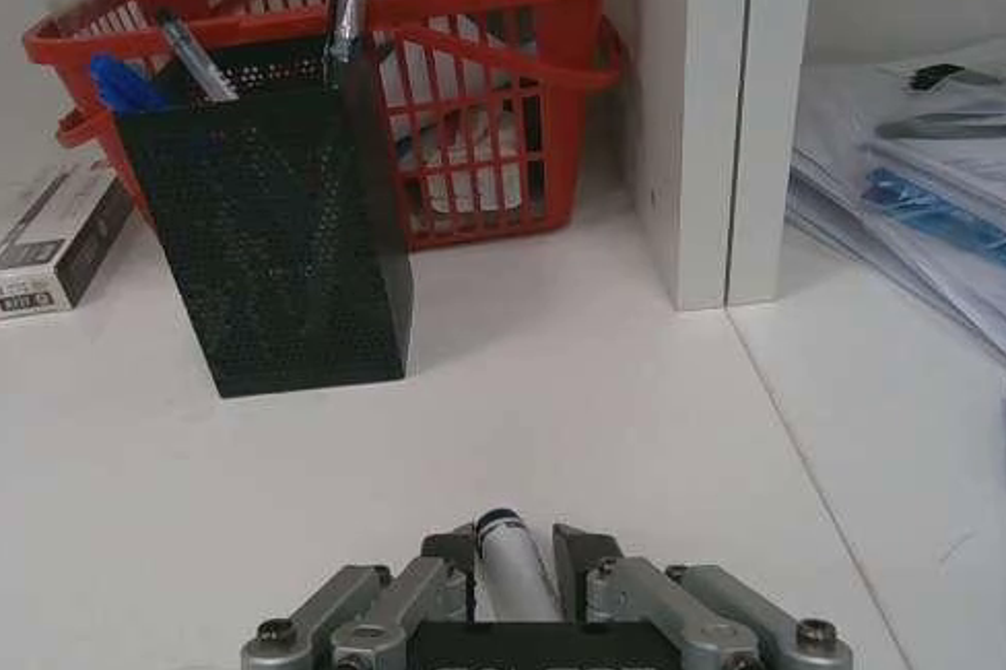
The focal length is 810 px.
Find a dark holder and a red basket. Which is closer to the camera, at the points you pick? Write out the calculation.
Dark holder: at (269, 194), depth ≈ 25.6 cm
Red basket: at (493, 36), depth ≈ 32.5 cm
Compare the depths: 25.6 < 32.5
Closer to the camera: dark holder
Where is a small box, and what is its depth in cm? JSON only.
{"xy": [36, 262], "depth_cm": 37.1}
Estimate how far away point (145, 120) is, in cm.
24.1
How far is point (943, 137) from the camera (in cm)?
31.6
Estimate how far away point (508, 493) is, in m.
0.248
